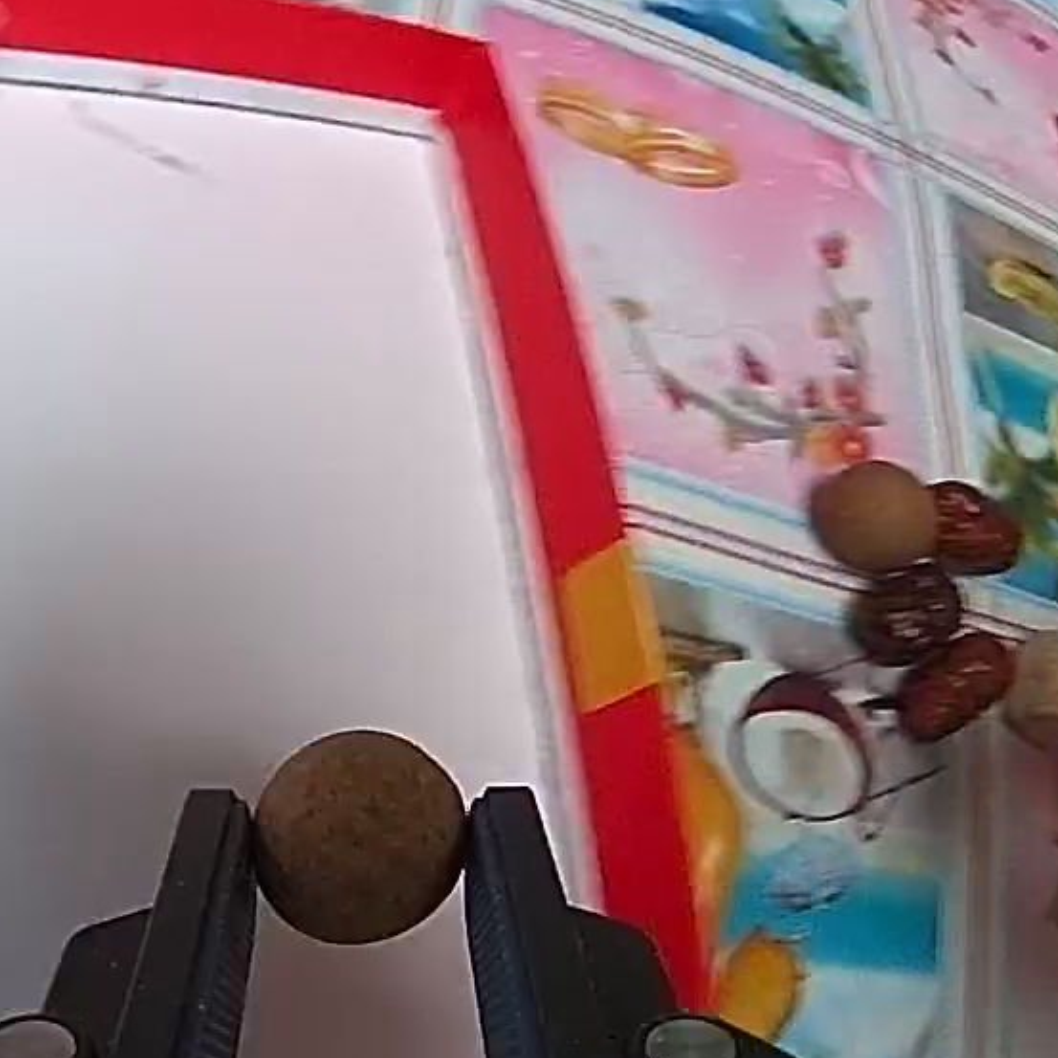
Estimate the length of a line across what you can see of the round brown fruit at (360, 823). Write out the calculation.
True size: about 2.2 cm
Edges: (360, 729), (360, 944)
Size in pixels = 944 - 729 = 215 px
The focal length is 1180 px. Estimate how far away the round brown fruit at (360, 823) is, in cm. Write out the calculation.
Distance = focal length * true size / size in pixels = 1180 * 2.2 / 215 = 12.1 cm
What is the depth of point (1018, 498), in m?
0.26
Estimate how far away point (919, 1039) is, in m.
0.19
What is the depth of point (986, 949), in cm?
20.5
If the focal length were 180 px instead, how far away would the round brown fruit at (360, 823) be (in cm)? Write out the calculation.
Distance = focal length * true size / size in pixels = 180 * 2.2 / 215 = 1.8 cm
